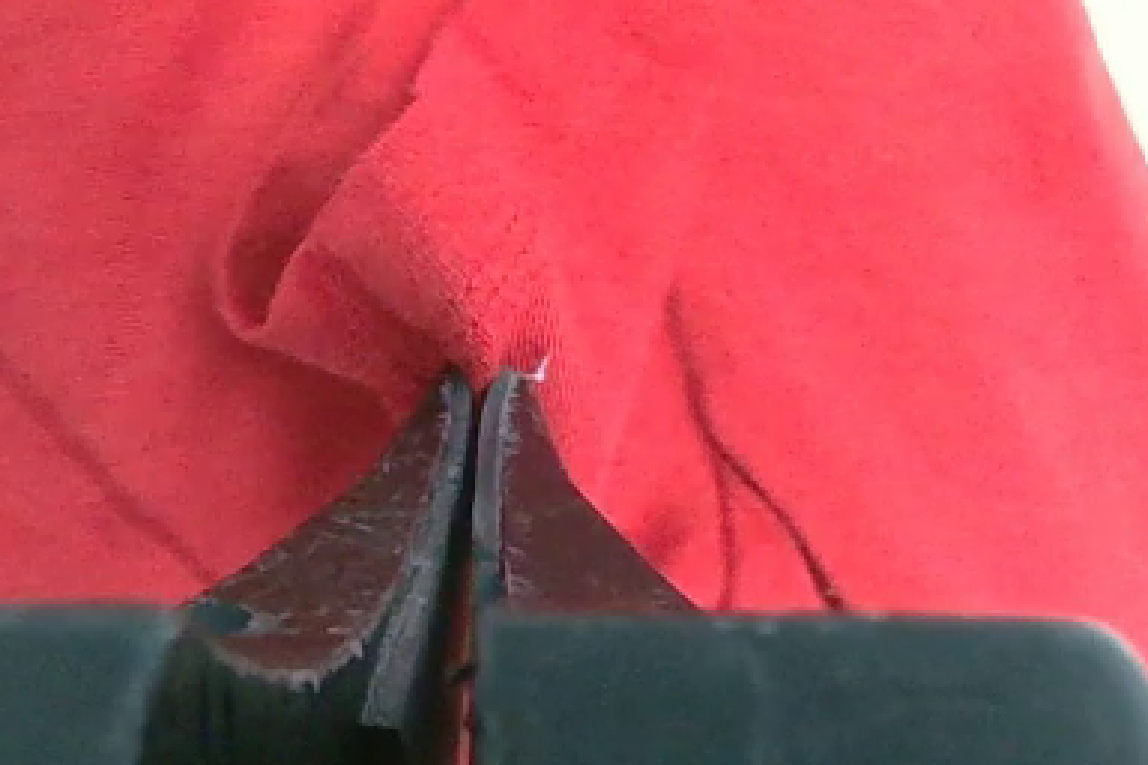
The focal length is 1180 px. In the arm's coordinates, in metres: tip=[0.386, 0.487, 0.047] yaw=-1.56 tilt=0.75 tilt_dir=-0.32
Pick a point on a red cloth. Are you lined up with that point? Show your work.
Red cloth: at (150, 1)
Where the gripper would land if it went straight down: (449, 365)
Error right in the image ~ -0.037 m
Error up in the image ~ 0.050 m
Image right, in the arm's axes = (cos(yaw), sin(yaw)) = (cos(-1.56), sin(-1.56)) = (0.011, -1.000)
Image up, in the arm's axes = (-sin(yaw), cos(yaw)) = (1.000, 0.011)
Move = error right * image right + error up * image up = -0.037 * (0.011, -1.000) + 0.050 * (1.000, 0.011) = (0.050, 0.038) m
Goal = tip + move = (0.386, 0.487) + (0.050, 0.038) = (0.436, 0.525) m
Distance to move = sqrt(0.050**2 + 0.038**2) = 0.063 m
Lined up (within 0.02 m)? 0.063 >= 0.02, so no
